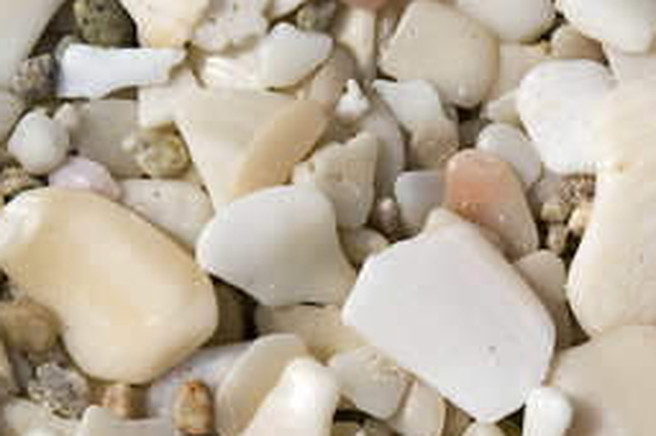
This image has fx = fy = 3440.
### What's the camera's distance to the spot at <649, 91>? Round it.
about 30cm

### What's the z-distance of the spot at <582, 265> from the camera? Round it.
about 30cm

### Please report the distance between the lens and the beige pebble seen at <106, 280>. Round it.
about 29cm

### Distance of the spot at <137, 280> from the lens? Round it.
about 29cm

### Quick one: depth of the spot at <452, 42>? Round it.
about 30cm

